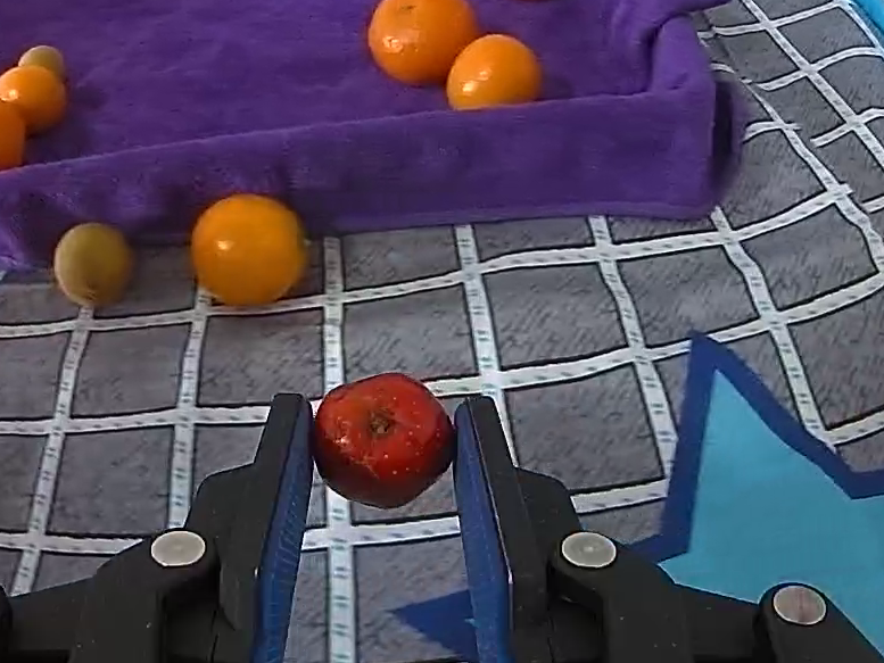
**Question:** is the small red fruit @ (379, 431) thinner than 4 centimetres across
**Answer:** yes

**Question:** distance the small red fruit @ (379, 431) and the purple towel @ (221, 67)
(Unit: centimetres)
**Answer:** ~22.6 centimetres

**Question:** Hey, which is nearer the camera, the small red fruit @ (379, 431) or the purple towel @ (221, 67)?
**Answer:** the small red fruit

